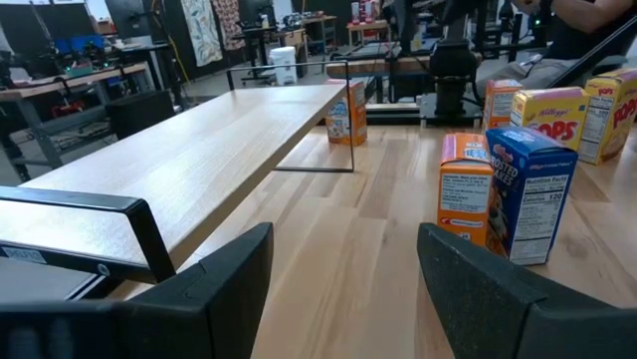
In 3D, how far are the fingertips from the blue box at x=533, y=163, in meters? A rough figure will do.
The blue box at x=533, y=163 is located 0.23 m from the end effector's fingertips.
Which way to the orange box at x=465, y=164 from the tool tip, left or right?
In the photo, the orange box at x=465, y=164 is found to the right of the gripper.
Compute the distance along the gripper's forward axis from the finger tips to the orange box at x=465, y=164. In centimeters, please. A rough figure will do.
Along the gripper's pointing direction, the orange box at x=465, y=164 lies ahead of the fingertips by 15 cm.
